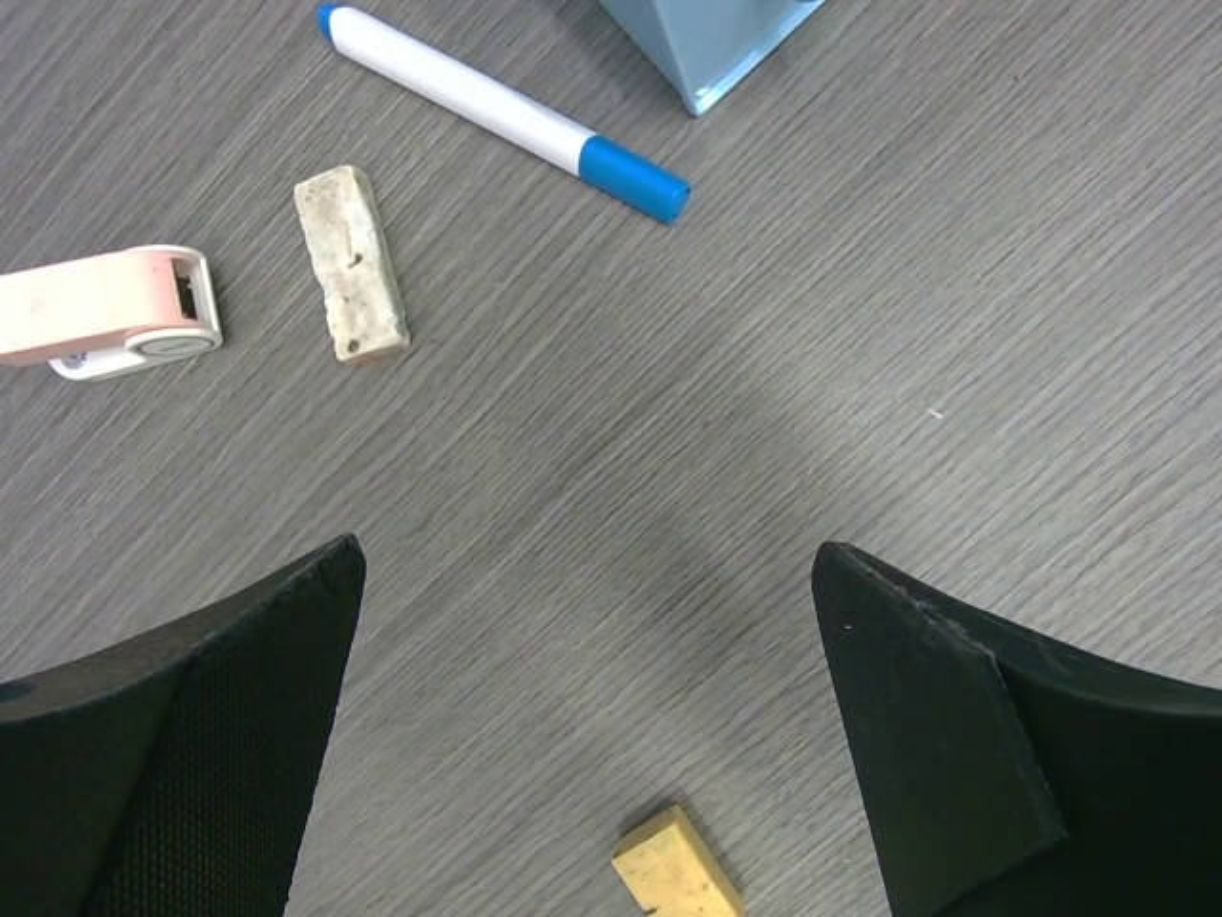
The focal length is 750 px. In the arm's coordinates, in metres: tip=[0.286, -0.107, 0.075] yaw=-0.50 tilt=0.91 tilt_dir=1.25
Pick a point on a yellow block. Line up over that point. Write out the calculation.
Yellow block: at (663, 860)
Where the gripper would land: (647, 531)
Error right in the picture ≈ 0.006 m
Error up in the picture ≈ -0.087 m
Picture right, in the arm's axes = (cos(yaw), sin(yaw)) = (cos(-0.50), sin(-0.50)) = (0.878, -0.479)
Picture up, in the arm's axes = (-sin(yaw), cos(yaw)) = (0.479, 0.878)
Move = error right × picture right + error up × picture up = 0.006 × (0.878, -0.479) + (-0.087) × (0.479, 0.878) = (-0.036, -0.079) m
Goal = tip + move = (0.286, -0.107) + (-0.036, -0.079) = (0.250, -0.186) m
Length of the move = √((-0.036)² + (-0.079)²) = 0.087 m
Lined up before moving (within 0.02 m)? 0.087 ≥ 0.02, so no
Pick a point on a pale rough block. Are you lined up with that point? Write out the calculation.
Pale rough block: at (337, 209)
Where the gripper would land: (647, 531)
Error right in the picture ≈ -0.087 m
Error up in the picture ≈ 0.091 m
Picture right, in the arm's axes = (cos(yaw), sin(yaw)) = (cos(-0.50), sin(-0.50)) = (0.878, -0.479)
Picture up, in the arm's axes = (-sin(yaw), cos(yaw)) = (0.479, 0.878)
Move = error right × picture right + error up × picture up = -0.087 × (0.878, -0.479) + 0.091 × (0.479, 0.878) = (-0.033, 0.122) m
Goal = tip + move = (0.286, -0.107) + (-0.033, 0.122) = (0.253, 0.015) m
Length of the move = √((-0.033)² + 0.122²) = 0.126 m
Lined up (within 0.02 m)? 0.126 ≥ 0.02, so no
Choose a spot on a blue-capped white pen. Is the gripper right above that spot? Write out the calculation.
Blue-capped white pen: at (358, 37)
Where the gripper would land: (647, 531)
Error right in the picture ≈ -0.082 m
Error up in the picture ≈ 0.141 m
Picture right, in the arm's axes = (cos(yaw), sin(yaw)) = (cos(-0.50), sin(-0.50)) = (0.878, -0.479)
Picture up, in the arm's axes = (-sin(yaw), cos(yaw)) = (0.479, 0.878)
Move = error right × picture right + error up × picture up = -0.082 × (0.878, -0.479) + 0.141 × (0.479, 0.878) = (-0.004, 0.163) m
Goal = tip + move = (0.286, -0.107) + (-0.004, 0.163) = (0.282, 0.056) m
Length of the move = √((-0.004)² + 0.163²) = 0.163 m
Lined up (within 0.02 m)? 0.163 ≥ 0.02, so no
